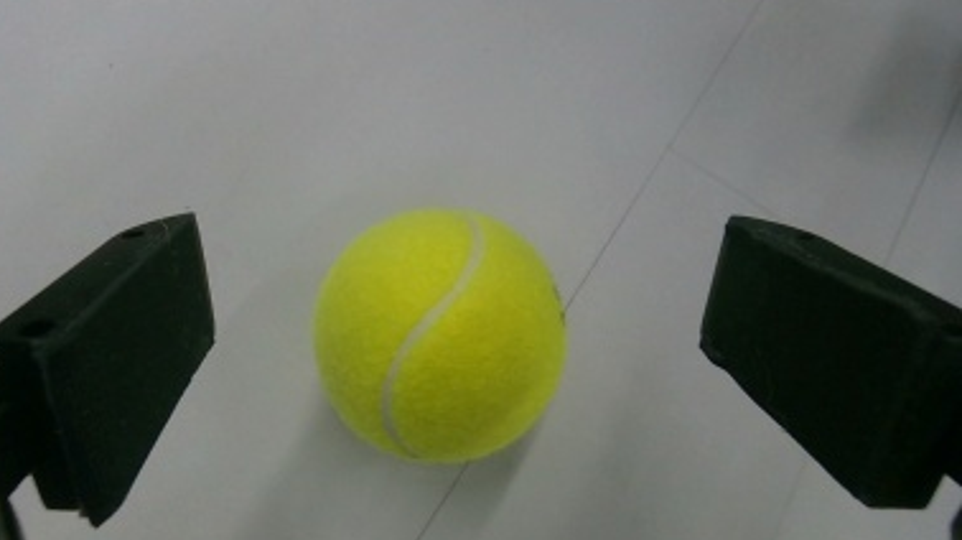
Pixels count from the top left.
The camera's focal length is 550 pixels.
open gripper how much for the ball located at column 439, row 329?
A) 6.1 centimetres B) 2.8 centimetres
A
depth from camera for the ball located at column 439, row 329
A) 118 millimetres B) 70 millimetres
A
